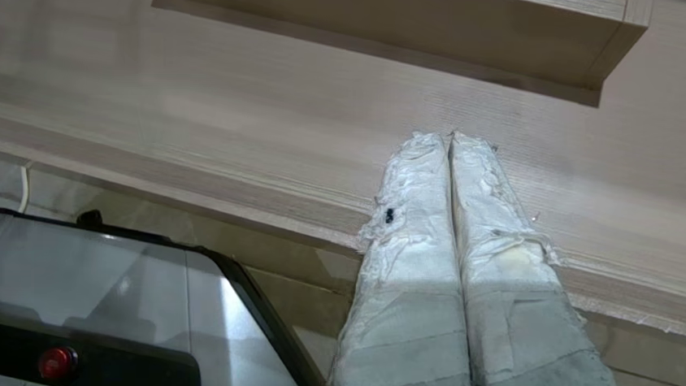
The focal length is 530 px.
### How far is pixel (x=561, y=111) from me, looking through this camera?
Roughly 45.8 centimetres

### Find the distance between pixel (x=561, y=111) and pixel (x=10, y=71).
Roughly 53.0 centimetres

### In this image, is pixel (x=522, y=129) over 100 centimetres away from the camera? (yes/no)
No

### Where along the depth axis is pixel (x=128, y=307), counting from the camera?
Roughly 49.5 centimetres

### Estimate depth: pixel (x=34, y=340).
Roughly 50.6 centimetres

### Give me the range from the camera to pixel (x=10, y=71).
Roughly 55.2 centimetres

### Find the depth of pixel (x=169, y=113).
Roughly 51.8 centimetres

### Camera distance of pixel (x=271, y=15)?
Roughly 51.3 centimetres

